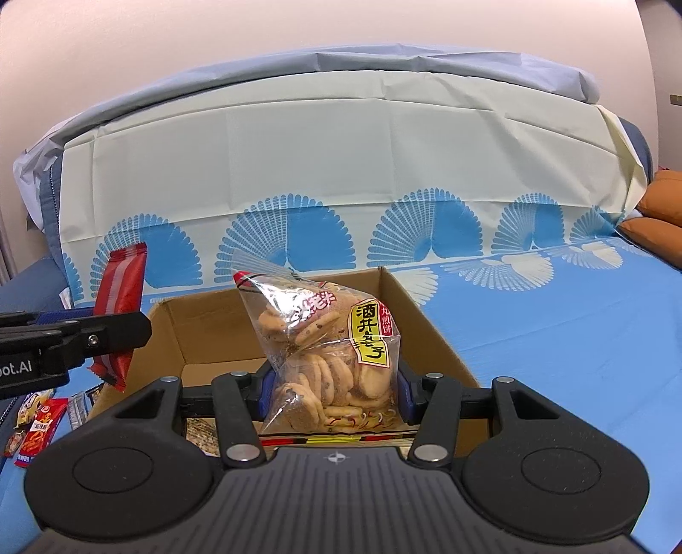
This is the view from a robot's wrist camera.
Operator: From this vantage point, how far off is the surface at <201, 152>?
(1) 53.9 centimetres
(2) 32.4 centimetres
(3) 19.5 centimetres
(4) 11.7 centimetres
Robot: (1) 53.9 centimetres
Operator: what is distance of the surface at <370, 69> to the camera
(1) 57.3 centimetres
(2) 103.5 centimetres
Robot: (1) 57.3 centimetres
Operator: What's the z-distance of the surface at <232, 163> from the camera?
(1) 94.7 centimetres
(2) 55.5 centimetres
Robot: (2) 55.5 centimetres
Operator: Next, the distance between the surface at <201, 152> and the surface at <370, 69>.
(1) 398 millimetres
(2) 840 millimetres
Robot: (1) 398 millimetres
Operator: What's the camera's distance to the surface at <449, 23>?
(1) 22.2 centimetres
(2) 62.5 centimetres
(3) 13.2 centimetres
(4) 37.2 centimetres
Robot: (2) 62.5 centimetres
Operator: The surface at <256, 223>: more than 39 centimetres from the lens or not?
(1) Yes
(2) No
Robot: (1) Yes
